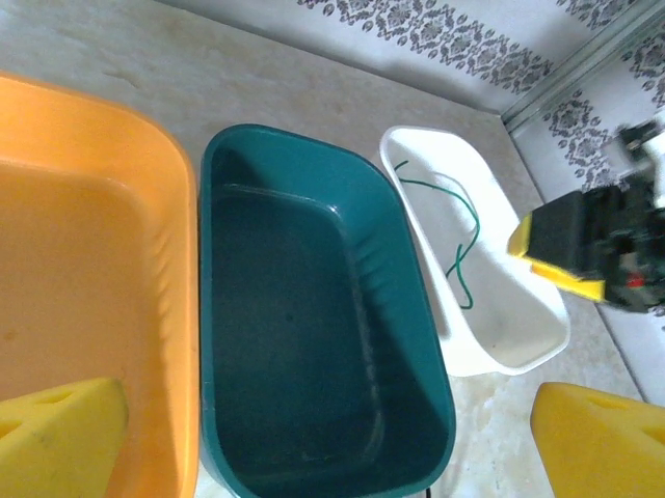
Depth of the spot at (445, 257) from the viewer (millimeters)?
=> 437 mm
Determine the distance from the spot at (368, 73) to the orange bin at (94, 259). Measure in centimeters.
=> 42.9 cm
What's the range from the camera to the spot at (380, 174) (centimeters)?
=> 33.7 cm
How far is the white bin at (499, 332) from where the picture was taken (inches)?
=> 16.8 in
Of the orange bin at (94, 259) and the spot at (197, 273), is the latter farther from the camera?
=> no
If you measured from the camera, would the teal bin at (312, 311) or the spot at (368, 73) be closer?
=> the teal bin at (312, 311)
